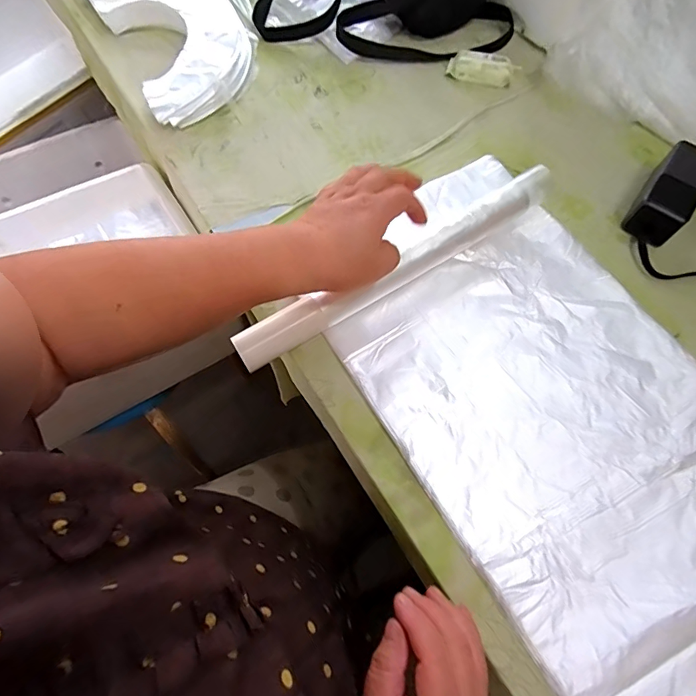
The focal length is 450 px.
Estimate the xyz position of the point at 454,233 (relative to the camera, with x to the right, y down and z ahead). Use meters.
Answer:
(0.115, -0.123, 0.481)

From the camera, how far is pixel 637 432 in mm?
431

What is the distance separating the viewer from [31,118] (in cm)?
120.7

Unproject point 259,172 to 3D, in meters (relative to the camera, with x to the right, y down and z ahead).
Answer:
(-0.113, -0.225, 0.576)

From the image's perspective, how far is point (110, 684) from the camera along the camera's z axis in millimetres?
171

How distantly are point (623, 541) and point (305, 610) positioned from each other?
0.280 metres

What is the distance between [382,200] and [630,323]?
11.88 inches

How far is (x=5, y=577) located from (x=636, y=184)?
706 mm

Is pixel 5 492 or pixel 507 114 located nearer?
pixel 5 492

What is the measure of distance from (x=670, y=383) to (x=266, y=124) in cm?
58.2

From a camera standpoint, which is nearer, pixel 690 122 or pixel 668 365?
pixel 668 365

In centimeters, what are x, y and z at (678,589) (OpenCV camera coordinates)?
(27.4, 20.0, 37.1)

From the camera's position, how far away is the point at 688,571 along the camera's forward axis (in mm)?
378

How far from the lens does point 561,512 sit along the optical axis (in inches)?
15.74

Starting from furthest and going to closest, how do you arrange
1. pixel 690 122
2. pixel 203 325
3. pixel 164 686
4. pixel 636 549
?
pixel 690 122 > pixel 636 549 > pixel 203 325 > pixel 164 686

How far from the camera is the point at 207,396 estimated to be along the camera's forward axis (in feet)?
3.408

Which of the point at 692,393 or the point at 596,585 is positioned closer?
the point at 596,585

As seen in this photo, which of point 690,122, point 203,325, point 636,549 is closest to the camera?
point 203,325

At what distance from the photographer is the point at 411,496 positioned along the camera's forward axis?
0.409 metres

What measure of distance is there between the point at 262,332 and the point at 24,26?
1549 millimetres

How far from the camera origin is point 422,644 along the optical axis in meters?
0.295

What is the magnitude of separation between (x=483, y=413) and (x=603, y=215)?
0.314 meters

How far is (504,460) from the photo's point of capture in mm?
419
